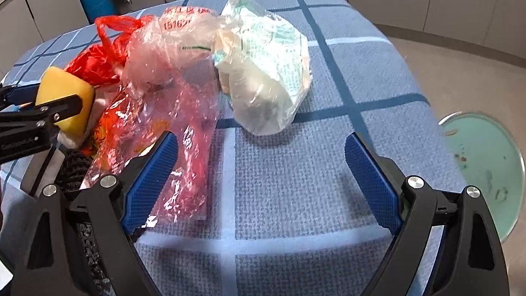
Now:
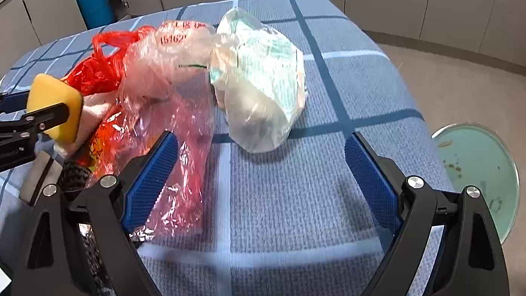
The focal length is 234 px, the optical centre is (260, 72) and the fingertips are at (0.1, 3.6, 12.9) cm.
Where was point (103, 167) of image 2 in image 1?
[105, 153]
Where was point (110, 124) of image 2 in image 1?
[113, 111]
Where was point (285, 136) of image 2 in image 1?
[290, 119]
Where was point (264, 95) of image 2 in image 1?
[269, 77]
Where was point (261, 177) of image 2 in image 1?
[266, 161]
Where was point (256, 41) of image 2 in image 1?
[260, 26]
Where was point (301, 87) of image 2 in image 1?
[306, 70]
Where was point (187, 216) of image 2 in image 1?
[191, 201]
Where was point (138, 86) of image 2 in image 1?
[141, 71]
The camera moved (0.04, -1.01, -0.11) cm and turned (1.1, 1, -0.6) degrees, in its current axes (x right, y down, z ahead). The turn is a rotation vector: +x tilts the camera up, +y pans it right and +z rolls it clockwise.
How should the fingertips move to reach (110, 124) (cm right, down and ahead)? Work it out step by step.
Same point in image 1: (113, 111)
Lens distortion: too large to triangulate
Depth ≈ 18.7 cm
Right of the camera ≈ -14.4 cm
Down from the camera ≈ 5.0 cm
From the fingertips = (right, down, depth) - fingertips = (-14.4, 5.0, 18.7) - (0.1, 3.6, 12.9) = (-14.5, 1.4, 5.8) cm
If I closed now, would that point be between the fingertips? no
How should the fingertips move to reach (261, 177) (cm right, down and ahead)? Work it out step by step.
Same point in image 1: (266, 161)
Lens distortion: too large to triangulate
Depth ≈ 16.5 cm
Right of the camera ≈ 0.1 cm
Down from the camera ≈ 8.0 cm
From the fingertips = (right, down, depth) - fingertips = (0.1, 8.0, 16.5) - (0.1, 3.6, 12.9) = (0.0, 4.4, 3.6) cm
If I closed now, would that point be between the fingertips? no
